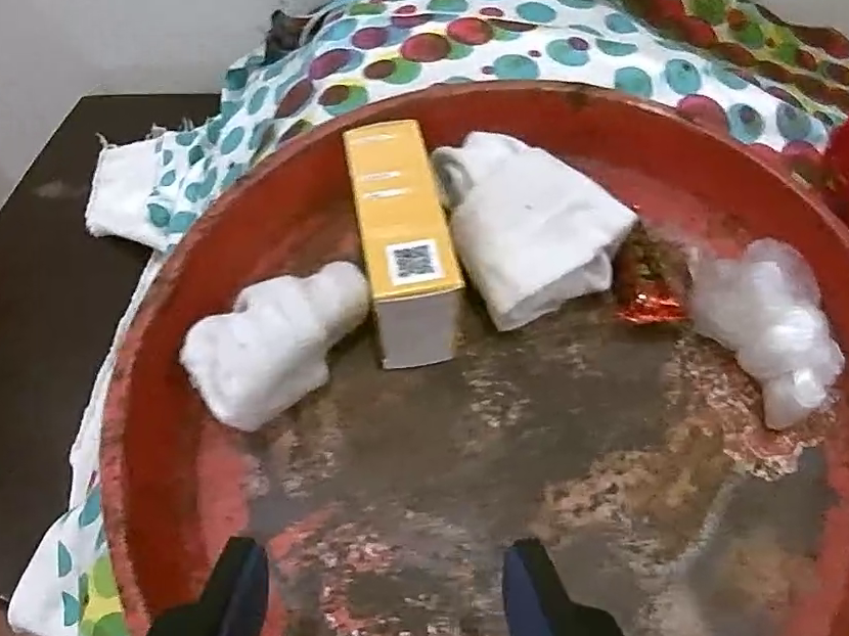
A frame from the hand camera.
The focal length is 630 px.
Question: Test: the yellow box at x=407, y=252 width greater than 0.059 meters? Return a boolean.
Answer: false

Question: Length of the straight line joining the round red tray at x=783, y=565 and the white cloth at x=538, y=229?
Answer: about 0.161 meters

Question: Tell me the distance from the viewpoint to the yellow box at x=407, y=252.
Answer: about 0.209 meters

